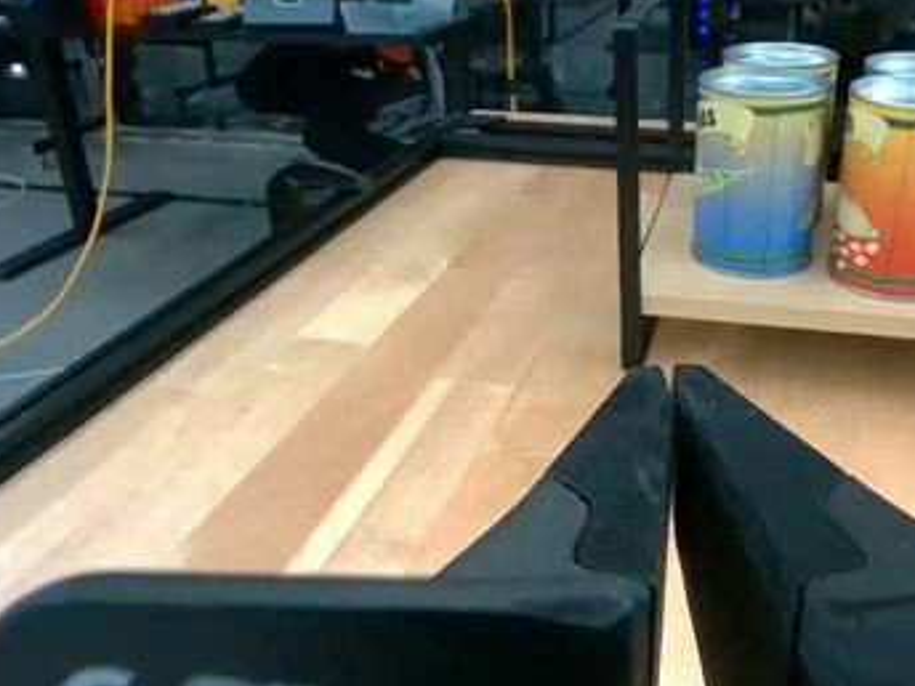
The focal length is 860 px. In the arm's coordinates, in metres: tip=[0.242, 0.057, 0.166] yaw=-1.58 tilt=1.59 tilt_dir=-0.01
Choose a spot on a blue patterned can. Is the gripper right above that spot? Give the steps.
Blue patterned can: at (762, 105)
Spot straight below the gripper: below the picture
Gap right in the picture ≈ 0.077 m
Gap up in the picture ≈ 0.325 m
Picture right, in the arm's axes = (cos(yaw), sin(yaw)) = (cos(-1.58), sin(-1.58)) = (-0.009, -1.000)
Picture up, in the arm's axes = (-sin(yaw), cos(yaw)) = (1.000, -0.009)
Move = gap right × picture right + gap up × picture up = 0.077 × (-0.009, -1.000) + 0.325 × (1.000, -0.009) = (0.324, -0.080) m
New position = tip + move = (0.242, 0.057) + (0.324, -0.080) = (0.566, -0.023) m
Length of the move = √(0.324² + (-0.080)²) = 0.334 m
Lined up (within 0.02 m)? 0.334 ≥ 0.02, so no
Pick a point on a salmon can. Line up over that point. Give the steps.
Salmon can: at (913, 118)
Spot straight below the gripper: below the picture
Gap right in the picture ≈ 0.145 m
Gap up in the picture ≈ 0.305 m
Picture right, in the arm's axes = (cos(yaw), sin(yaw)) = (cos(-1.58), sin(-1.58)) = (-0.009, -1.000)
Picture up, in the arm's axes = (-sin(yaw), cos(yaw)) = (1.000, -0.009)
Move = gap right × picture right + gap up × picture up = 0.145 × (-0.009, -1.000) + 0.305 × (1.000, -0.009) = (0.304, -0.148) m
New position = tip + move = (0.242, 0.057) + (0.304, -0.148) = (0.546, -0.091) m
Length of the move = √(0.304² + (-0.148)²) = 0.338 m
Lined up before moving (within 0.02 m)? 0.338 ≥ 0.02, so no
